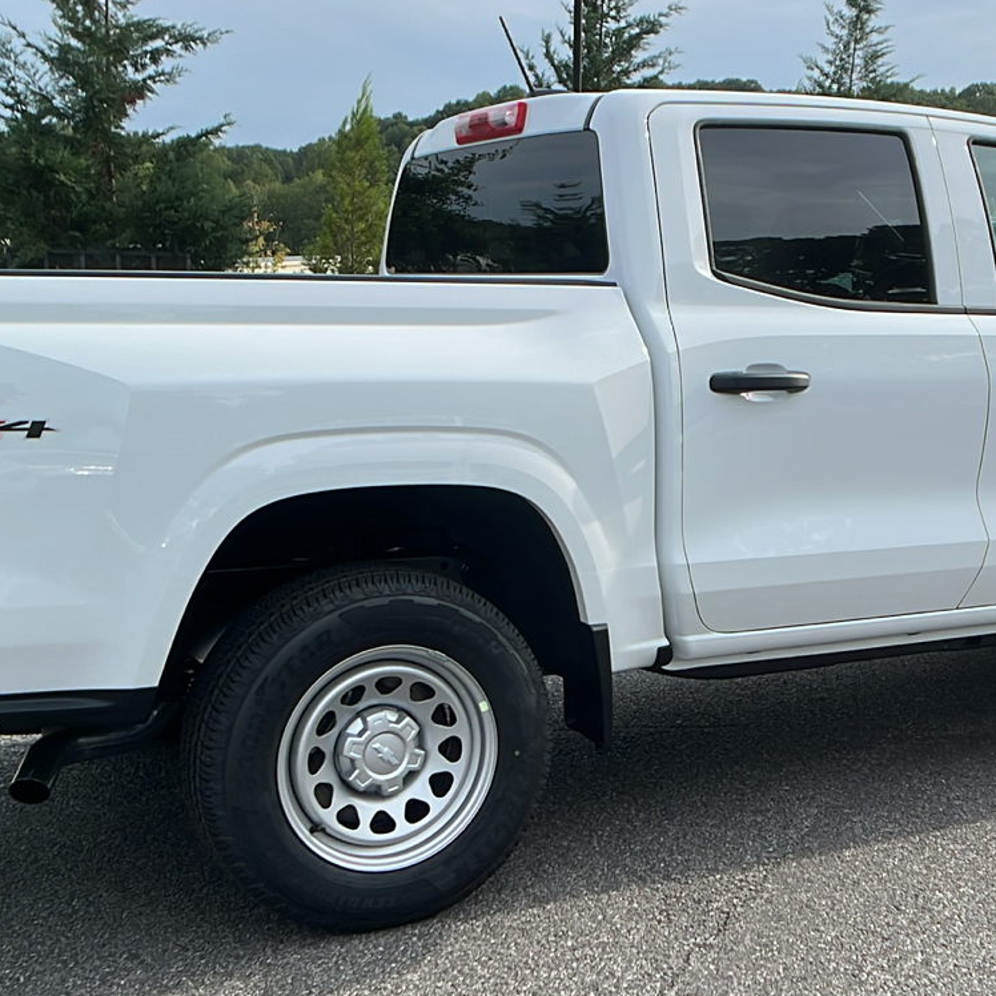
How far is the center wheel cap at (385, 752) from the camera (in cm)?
319.7
